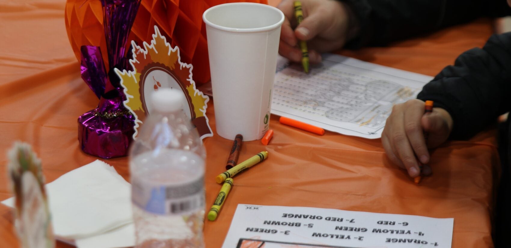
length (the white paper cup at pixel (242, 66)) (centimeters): 16.7
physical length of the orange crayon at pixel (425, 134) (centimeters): 10.4
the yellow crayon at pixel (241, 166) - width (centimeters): 0.9
